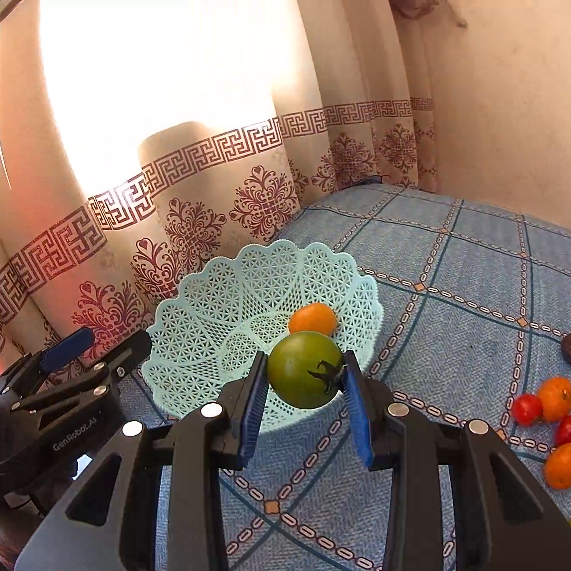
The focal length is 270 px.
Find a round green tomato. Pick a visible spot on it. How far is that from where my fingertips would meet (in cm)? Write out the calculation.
Where the fingertips would meet: at (307, 364), depth ≈ 12.9 cm
Round green tomato: at (303, 367), depth ≈ 10.4 cm
Ahead = object depth - fingertip depth = 10.4 - 12.9 = -2.5 cm
Right of the fingertips ≈ -0.2 cm
Down from the fingertips ≈ -0.6 cm
Total distance = √(ahead² + right² + down²) = √((-2.5)² + (-0.2)² + (-0.6)²) = 2.6 cm
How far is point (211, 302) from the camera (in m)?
0.290
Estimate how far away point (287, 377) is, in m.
0.105
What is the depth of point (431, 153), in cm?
87.9
